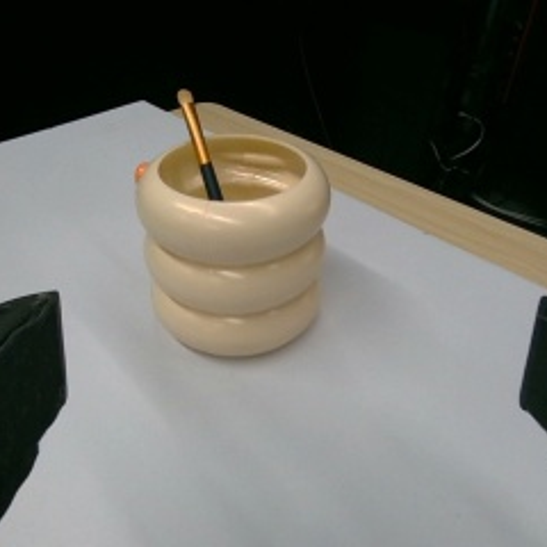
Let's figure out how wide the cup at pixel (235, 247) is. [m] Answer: The cup at pixel (235, 247): about 0.096m.
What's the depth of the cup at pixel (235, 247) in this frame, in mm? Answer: It's roughly 229mm from the lens.
